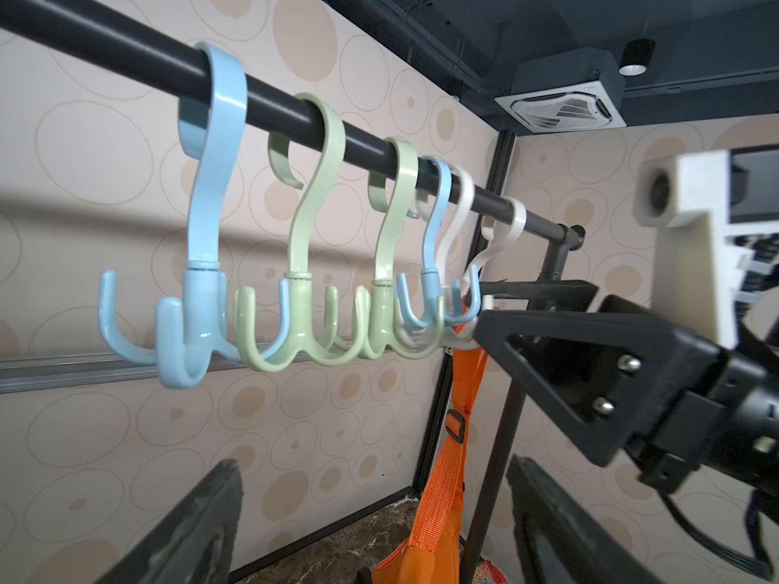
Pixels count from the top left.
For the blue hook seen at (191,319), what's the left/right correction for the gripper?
left: 6.4 centimetres
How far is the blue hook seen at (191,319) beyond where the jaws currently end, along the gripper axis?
3.6 centimetres
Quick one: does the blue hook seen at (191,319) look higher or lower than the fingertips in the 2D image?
higher
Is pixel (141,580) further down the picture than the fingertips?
yes
